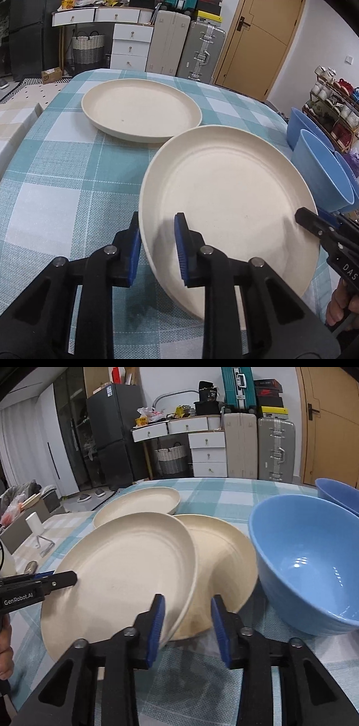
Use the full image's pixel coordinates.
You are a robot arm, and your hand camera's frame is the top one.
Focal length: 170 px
What's the distance between the coarse woven checked cloth at (x=58, y=199) and the spot at (x=150, y=281)? Reply in plain English.
From the coarse woven checked cloth at (x=58, y=199) to the spot at (x=150, y=281) it is 12 centimeters.
how far is the spot at (x=260, y=110) from the spot at (x=81, y=112) in real life
Reply in plain English.
Straight-line distance, the spot at (x=81, y=112) to the spot at (x=260, y=110): 55 centimeters.
Depth to the coarse woven checked cloth at (x=58, y=199), please. Reply in plain English.
The coarse woven checked cloth at (x=58, y=199) lies at roughly 14 centimeters from the camera.
